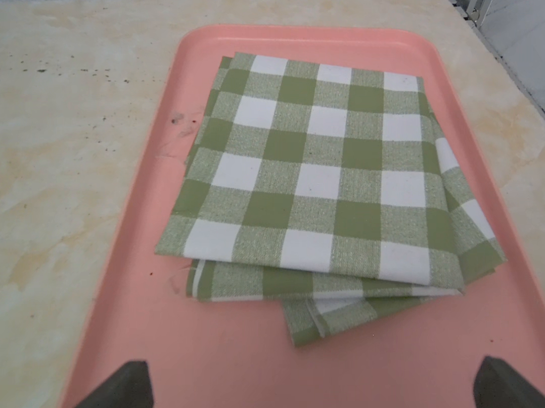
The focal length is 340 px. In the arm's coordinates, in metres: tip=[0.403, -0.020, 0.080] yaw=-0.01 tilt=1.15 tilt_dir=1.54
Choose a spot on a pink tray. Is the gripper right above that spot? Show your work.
Pink tray: pixel (132, 272)
Going straight down, the gripper lands at: (310, 399)
Gap right in the picture ≈ -0.093 m
Gap up in the picture ≈ 0.051 m
Picture right, in the arm's axes = (cos(yaw), sin(yaw)) = (cos(-0.01), sin(-0.01)) = (1.000, -0.010)
Picture up, in the arm's axes = (-sin(yaw), cos(yaw)) = (0.010, 1.000)
Move = gap right · picture right + gap up · picture up = -0.093 · (1.000, -0.010) + 0.051 · (0.010, 1.000) = (-0.092, 0.052) m
Goal = tip + move = (0.403, -0.020) + (-0.092, 0.052) = (0.311, 0.032) m
Length of the move = √((-0.092)² + 0.052²) = 0.106 m
Lined up (within 0.02 m)? 0.106 ≥ 0.02, so no
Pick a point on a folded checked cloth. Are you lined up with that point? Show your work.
Folded checked cloth: pixel (326, 166)
Going straight down, the gripper lands at: (310, 399)
Gap right in the picture ≈ 0.007 m
Gap up in the picture ≈ 0.107 m
Picture right, in the arm's axes = (cos(yaw), sin(yaw)) = (cos(-0.01), sin(-0.01)) = (1.000, -0.010)
Picture up, in the arm's axes = (-sin(yaw), cos(yaw)) = (0.010, 1.000)
Move = gap right · picture right + gap up · picture up = 0.007 · (1.000, -0.010) + 0.107 · (0.010, 1.000) = (0.008, 0.107) m
Goal = tip + move = (0.403, -0.020) + (0.008, 0.107) = (0.411, 0.087) m
Length of the move = √(0.008² + 0.107²) = 0.107 m
Lined up (within 0.02 m)? 0.107 ≥ 0.02, so no
